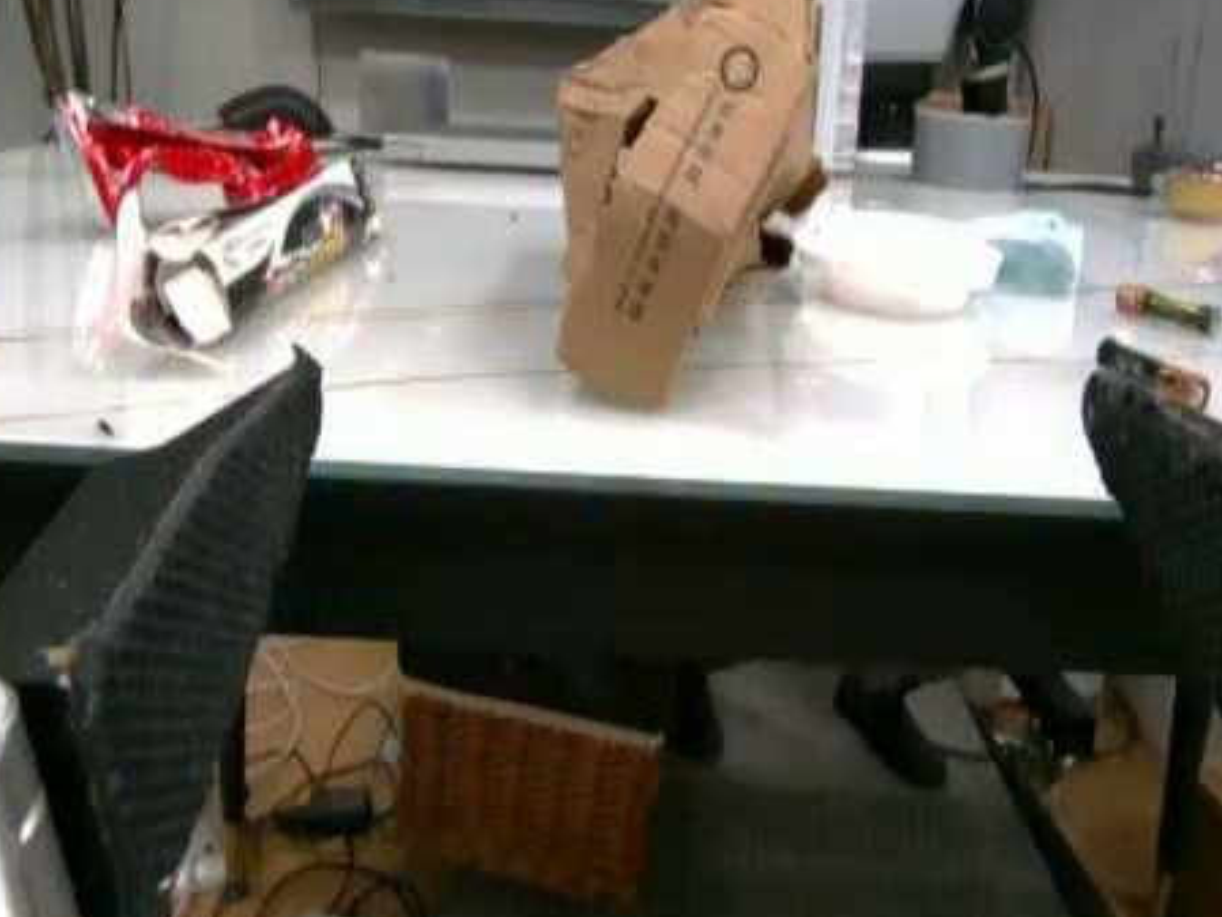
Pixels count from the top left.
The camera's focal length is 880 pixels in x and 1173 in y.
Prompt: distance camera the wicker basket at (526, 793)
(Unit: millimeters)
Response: 1021 mm

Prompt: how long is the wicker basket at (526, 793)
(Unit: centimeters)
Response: 29.0 cm

